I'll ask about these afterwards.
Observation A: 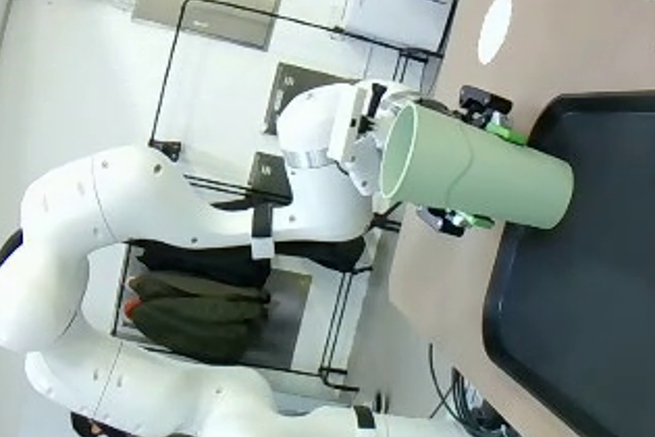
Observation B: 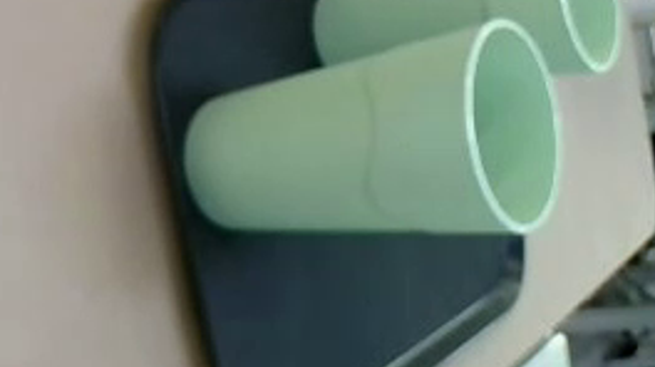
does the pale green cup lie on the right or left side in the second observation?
right

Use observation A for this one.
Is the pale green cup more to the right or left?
right

